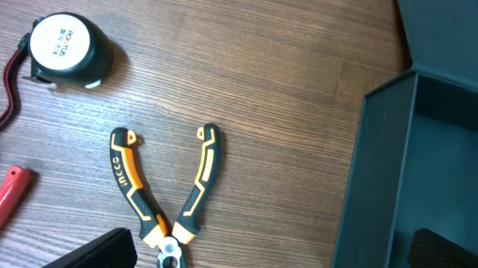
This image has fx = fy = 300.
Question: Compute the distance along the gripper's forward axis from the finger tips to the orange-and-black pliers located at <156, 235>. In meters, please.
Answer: 0.107 m

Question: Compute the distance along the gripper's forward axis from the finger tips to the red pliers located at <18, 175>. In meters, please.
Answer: 0.122 m

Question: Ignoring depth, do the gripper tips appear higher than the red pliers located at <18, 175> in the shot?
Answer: no

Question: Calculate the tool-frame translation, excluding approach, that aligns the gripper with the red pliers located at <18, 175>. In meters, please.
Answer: left 0.201 m, down 0.055 m

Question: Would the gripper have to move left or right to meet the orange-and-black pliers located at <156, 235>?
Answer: left

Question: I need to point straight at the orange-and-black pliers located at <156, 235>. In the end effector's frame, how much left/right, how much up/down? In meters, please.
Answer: left 0.095 m, down 0.103 m

